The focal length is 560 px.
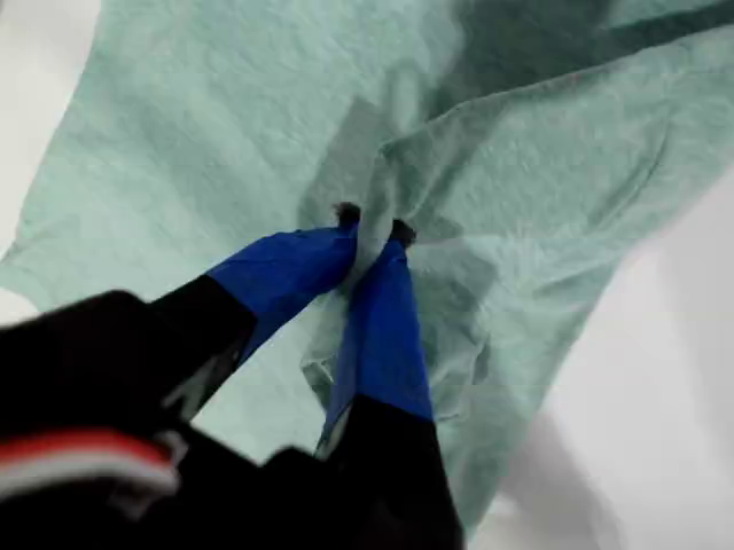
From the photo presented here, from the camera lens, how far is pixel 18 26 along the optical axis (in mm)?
283

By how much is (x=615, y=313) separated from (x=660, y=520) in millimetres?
79

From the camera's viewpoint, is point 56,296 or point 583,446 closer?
point 583,446

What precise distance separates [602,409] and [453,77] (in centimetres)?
12.7

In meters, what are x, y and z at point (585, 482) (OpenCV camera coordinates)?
(0.082, 0.077, 0.210)

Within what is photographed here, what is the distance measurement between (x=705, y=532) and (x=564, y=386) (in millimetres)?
69

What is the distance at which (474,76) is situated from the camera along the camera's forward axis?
0.613 feet

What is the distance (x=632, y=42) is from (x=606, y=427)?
0.418 ft

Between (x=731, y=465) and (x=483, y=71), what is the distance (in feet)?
0.51

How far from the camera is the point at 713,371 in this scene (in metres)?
0.18

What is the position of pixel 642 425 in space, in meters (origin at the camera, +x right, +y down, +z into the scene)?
(0.097, 0.052, 0.196)

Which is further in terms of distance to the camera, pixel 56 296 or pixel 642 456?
pixel 56 296

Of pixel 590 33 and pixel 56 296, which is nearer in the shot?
pixel 590 33

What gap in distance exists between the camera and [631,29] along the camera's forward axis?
166mm

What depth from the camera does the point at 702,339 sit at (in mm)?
182

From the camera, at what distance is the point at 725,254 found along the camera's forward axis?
0.17 meters

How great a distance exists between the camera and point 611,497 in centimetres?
20.7

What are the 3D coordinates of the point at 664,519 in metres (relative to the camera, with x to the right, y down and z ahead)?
(0.107, 0.087, 0.202)

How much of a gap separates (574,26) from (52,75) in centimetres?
24.7

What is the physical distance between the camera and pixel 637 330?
18.8 cm

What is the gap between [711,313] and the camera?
0.18 m
